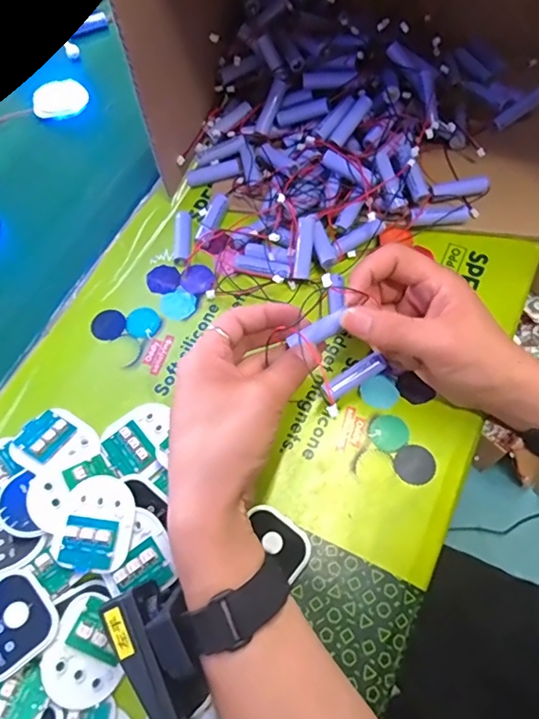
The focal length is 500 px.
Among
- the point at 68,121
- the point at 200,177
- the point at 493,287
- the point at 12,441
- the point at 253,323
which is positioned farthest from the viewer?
the point at 68,121

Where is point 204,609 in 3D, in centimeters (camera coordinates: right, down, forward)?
(-3.3, 12.5, 25.0)

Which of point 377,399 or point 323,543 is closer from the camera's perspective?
point 323,543

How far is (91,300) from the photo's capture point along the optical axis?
0.427m

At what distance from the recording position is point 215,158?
47.6cm

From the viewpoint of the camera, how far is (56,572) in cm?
32.0

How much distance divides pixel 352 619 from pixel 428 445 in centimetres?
12.9

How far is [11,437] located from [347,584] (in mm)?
262

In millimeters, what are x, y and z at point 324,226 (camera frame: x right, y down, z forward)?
(48, -115, 432)

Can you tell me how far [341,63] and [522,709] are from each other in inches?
23.15

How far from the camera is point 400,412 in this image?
374 mm

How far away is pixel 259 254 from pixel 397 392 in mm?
162

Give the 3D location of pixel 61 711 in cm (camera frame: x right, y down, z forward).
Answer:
(-12.0, 20.3, 28.9)

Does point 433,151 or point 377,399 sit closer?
point 377,399

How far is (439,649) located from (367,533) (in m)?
0.220

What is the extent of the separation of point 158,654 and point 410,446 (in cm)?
21.2

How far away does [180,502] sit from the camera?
26.6 cm

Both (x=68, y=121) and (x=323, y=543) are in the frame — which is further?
(x=68, y=121)

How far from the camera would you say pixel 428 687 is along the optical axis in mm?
459

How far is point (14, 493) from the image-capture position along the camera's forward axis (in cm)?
34.3

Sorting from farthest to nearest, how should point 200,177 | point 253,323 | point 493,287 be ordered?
1. point 200,177
2. point 493,287
3. point 253,323

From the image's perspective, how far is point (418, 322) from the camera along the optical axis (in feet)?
1.023

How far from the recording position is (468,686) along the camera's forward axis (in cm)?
44.6
